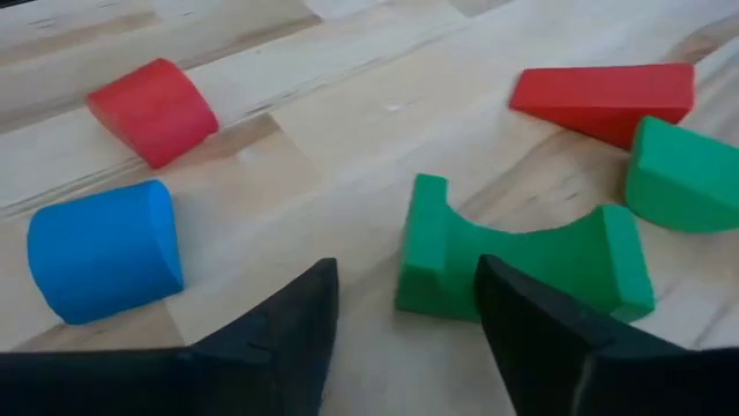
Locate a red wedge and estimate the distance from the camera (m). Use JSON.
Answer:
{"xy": [606, 98], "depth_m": 0.151}

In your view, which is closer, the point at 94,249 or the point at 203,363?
the point at 203,363

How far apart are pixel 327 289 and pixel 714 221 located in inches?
5.16

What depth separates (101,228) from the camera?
0.105 metres

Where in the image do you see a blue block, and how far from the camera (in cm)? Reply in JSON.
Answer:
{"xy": [104, 250], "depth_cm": 10.4}

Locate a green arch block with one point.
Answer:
[521, 260]

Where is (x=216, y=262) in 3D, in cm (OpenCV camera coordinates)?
(-5.1, 1.7, 12.0)

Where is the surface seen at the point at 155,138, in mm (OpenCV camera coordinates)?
(-79, -25, 134)

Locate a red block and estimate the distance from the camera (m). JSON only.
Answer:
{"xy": [151, 110], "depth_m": 0.133}

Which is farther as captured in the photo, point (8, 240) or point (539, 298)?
point (8, 240)

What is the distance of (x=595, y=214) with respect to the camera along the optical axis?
10.6 cm

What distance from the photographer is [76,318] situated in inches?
4.09

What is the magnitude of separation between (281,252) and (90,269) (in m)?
0.052

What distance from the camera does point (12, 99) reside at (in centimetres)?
15.5

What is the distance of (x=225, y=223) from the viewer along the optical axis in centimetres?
12.8

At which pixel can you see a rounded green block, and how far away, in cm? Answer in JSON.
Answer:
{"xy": [687, 173], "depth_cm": 12.5}

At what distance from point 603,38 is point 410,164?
14.6 centimetres

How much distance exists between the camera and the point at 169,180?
13.7cm

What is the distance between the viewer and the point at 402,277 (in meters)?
0.100

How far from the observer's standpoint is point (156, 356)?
36 millimetres

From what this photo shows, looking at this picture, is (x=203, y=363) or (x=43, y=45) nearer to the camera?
(x=203, y=363)

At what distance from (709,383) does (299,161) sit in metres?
0.129
